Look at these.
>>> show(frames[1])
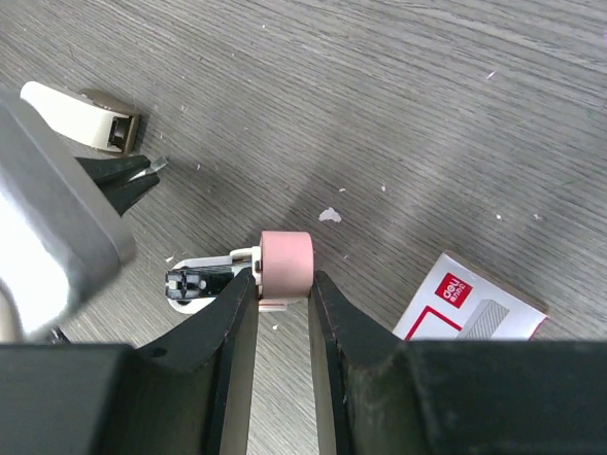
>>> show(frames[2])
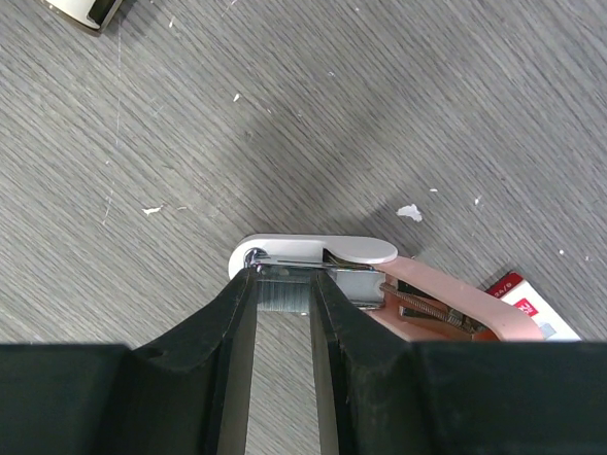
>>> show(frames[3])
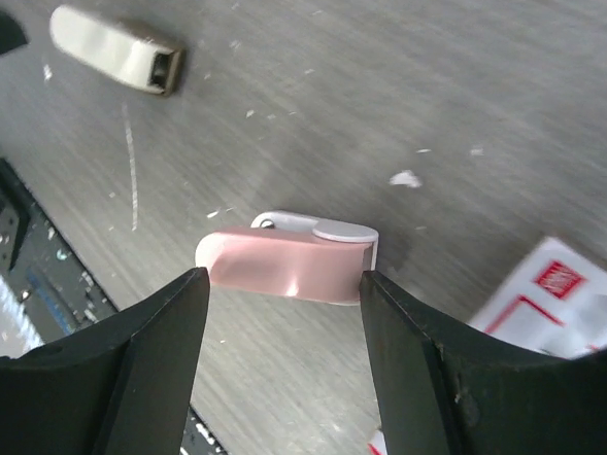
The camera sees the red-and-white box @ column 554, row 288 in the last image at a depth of 125 mm.
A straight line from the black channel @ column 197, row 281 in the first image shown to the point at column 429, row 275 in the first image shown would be 102 mm long.
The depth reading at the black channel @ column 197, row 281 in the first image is 186 mm.
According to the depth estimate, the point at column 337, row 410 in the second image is 70 mm from the camera.
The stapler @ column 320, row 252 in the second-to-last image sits 162 mm from the camera.
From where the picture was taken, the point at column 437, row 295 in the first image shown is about 150 mm away.
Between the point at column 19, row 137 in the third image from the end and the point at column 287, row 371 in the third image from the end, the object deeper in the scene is the point at column 287, row 371 in the third image from the end.
